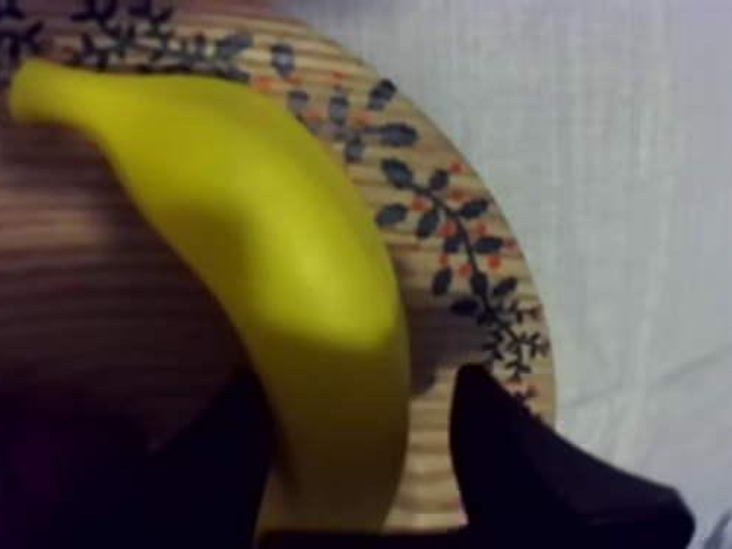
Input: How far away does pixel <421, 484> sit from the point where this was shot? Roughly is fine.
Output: Roughly 7 in.
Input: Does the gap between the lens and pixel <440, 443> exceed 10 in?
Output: Nope
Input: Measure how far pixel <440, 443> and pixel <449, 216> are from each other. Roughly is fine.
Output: Approximately 3 in.
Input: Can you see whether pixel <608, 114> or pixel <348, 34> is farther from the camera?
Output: Pixel <608, 114>, I'd say.
